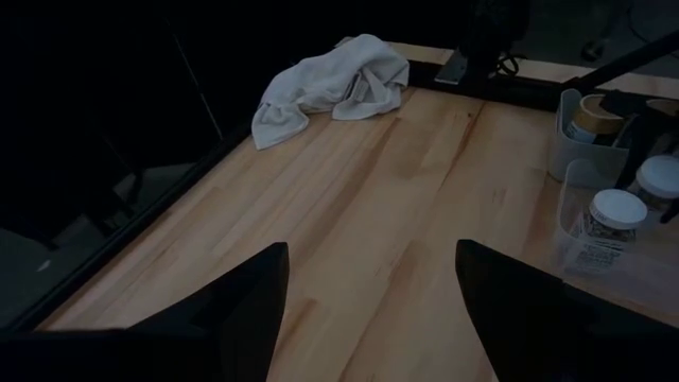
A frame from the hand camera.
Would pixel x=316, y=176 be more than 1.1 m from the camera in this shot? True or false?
false
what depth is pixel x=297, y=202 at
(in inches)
About 21.8 in from the camera.
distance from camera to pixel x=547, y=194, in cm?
Roughly 50.5 cm.
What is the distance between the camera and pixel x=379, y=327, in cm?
40.4 cm.
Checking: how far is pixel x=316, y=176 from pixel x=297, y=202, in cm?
Close to 6.2 cm.
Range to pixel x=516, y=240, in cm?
Somewhere near 46.0 cm.
